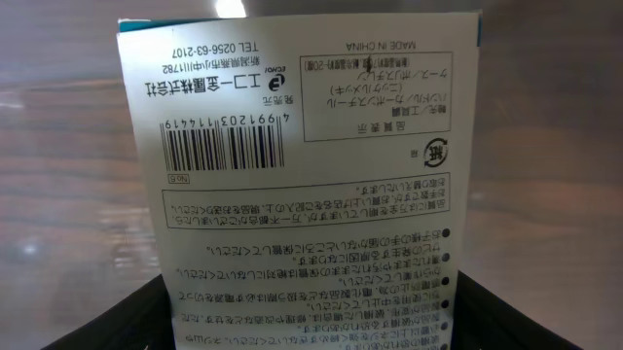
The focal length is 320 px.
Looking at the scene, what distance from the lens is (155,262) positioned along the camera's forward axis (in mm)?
160

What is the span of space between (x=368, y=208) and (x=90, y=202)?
151 millimetres

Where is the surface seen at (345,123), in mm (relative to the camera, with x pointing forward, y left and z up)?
(71, -8, 11)

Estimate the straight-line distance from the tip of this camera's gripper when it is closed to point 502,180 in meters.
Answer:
0.109

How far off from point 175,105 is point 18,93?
0.468ft

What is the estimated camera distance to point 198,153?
0.236 feet

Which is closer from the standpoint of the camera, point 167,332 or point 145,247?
point 167,332

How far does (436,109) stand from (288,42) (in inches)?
1.42

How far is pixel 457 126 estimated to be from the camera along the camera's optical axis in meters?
0.073

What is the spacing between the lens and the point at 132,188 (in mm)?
156

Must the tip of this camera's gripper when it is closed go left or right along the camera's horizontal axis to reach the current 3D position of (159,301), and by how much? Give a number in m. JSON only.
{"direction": "left", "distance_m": 0.034}

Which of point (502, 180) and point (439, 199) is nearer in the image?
point (439, 199)

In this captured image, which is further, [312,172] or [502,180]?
[502,180]

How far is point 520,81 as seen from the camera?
0.141 meters

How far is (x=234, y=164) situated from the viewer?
2.84 inches

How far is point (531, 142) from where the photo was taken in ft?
0.471

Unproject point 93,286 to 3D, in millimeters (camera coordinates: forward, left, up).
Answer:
(164, 112, -59)

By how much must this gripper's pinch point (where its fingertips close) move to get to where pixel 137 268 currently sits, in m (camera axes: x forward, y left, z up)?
(0.066, 0.088, -0.014)

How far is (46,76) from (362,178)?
0.167 metres

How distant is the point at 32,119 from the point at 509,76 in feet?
0.749

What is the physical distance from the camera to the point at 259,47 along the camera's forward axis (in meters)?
0.067

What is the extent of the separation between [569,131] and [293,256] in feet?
0.473

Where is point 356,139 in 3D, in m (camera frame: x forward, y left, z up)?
(0.071, -0.011, 0.008)

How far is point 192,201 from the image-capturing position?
0.244ft

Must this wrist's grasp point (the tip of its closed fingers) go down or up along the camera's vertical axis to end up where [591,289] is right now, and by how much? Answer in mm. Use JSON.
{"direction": "down", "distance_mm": 20}
